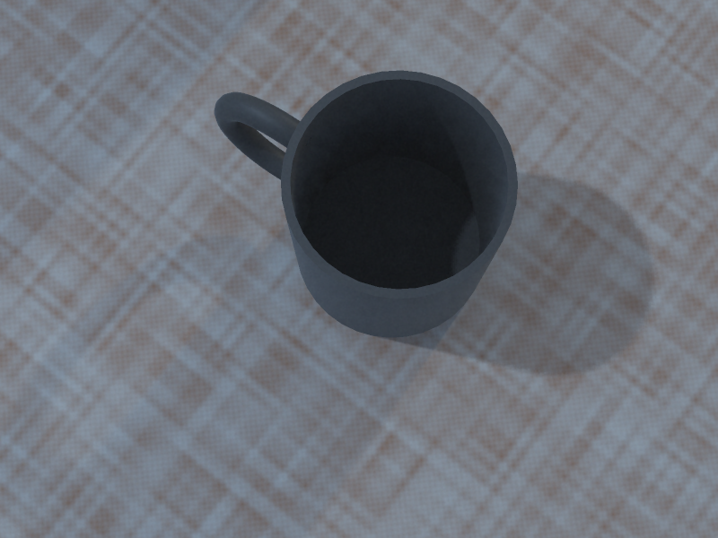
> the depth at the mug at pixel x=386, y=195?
about 42.7 cm
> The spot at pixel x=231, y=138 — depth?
about 39.6 cm
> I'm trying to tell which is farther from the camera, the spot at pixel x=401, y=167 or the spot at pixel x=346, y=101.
the spot at pixel x=401, y=167
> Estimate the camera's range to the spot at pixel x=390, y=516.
about 40.6 cm
